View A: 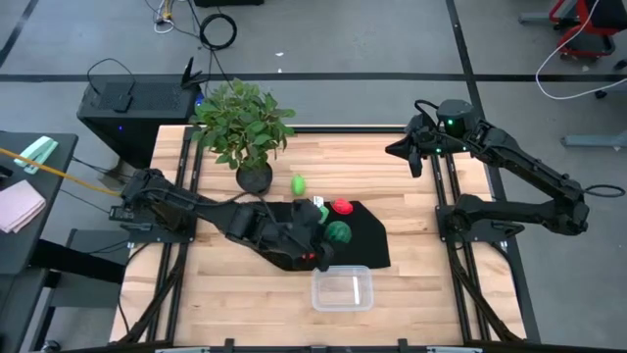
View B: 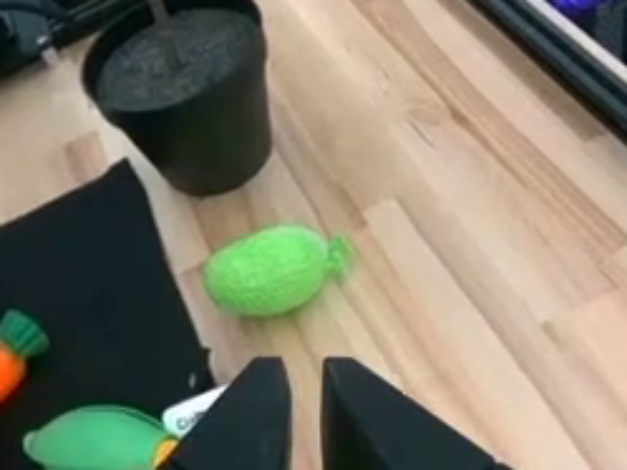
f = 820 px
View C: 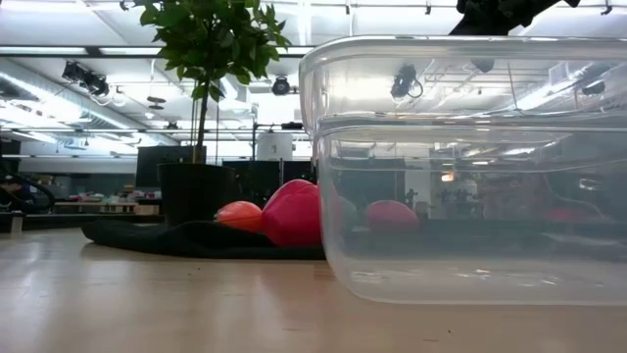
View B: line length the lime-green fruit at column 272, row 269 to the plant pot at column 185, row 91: 12.0 cm
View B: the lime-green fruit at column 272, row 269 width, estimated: 4.8 cm
